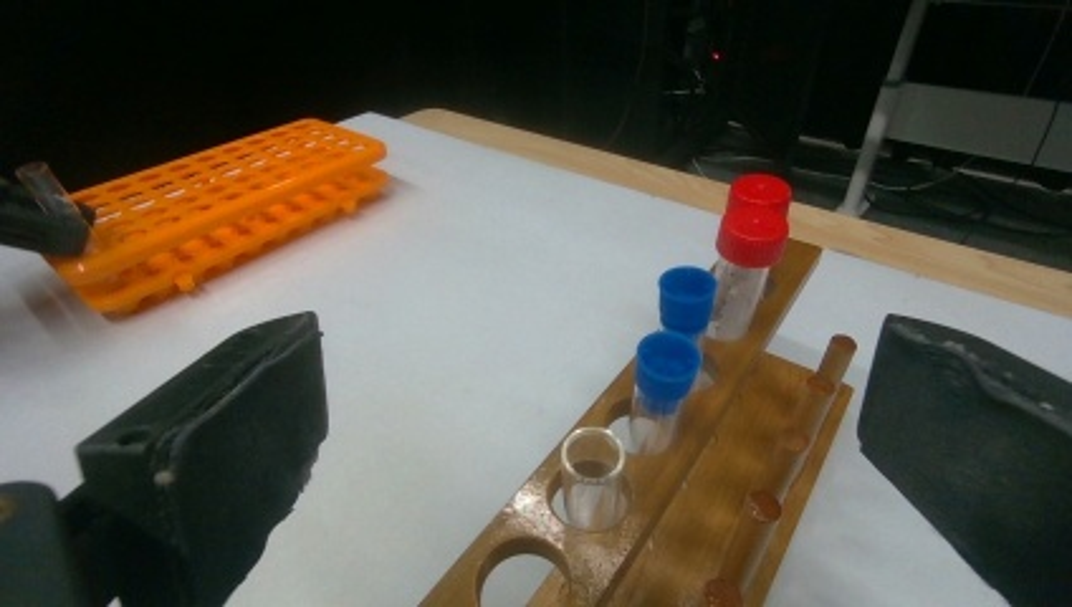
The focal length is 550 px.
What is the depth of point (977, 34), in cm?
144.8
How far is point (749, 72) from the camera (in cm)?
185.9
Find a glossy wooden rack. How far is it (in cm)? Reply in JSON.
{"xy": [691, 539], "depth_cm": 21.2}
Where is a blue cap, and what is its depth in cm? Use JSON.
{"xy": [686, 284], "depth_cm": 16.3}
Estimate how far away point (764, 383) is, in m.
0.274
